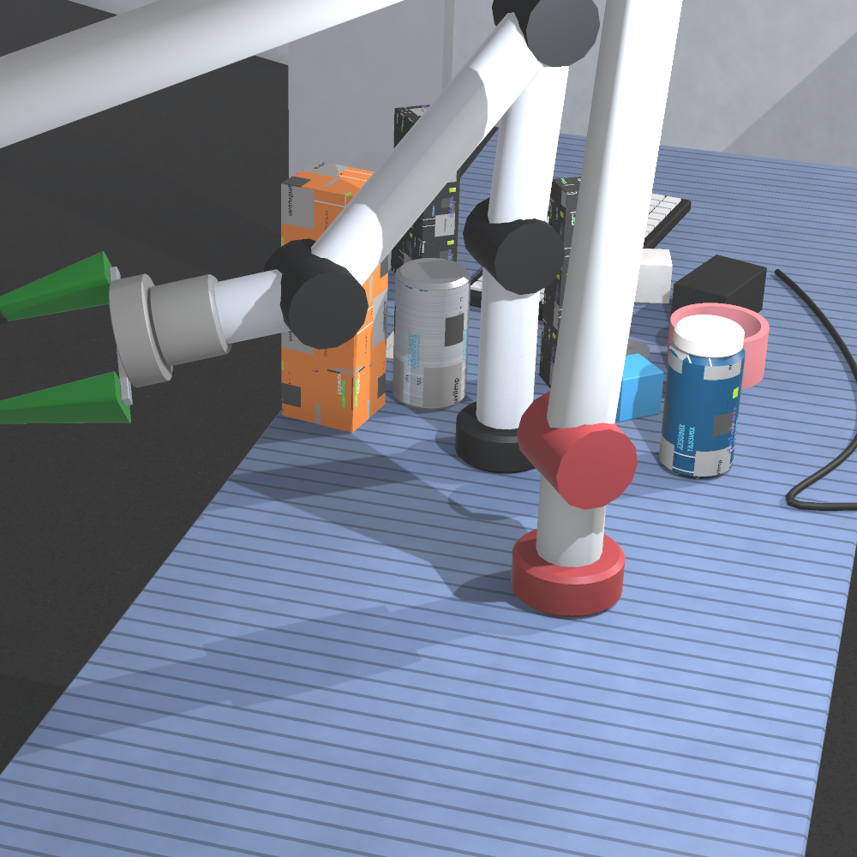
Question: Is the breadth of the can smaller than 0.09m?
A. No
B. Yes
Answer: B

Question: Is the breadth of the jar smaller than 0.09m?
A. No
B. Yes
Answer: B

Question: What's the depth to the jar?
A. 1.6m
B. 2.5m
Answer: A

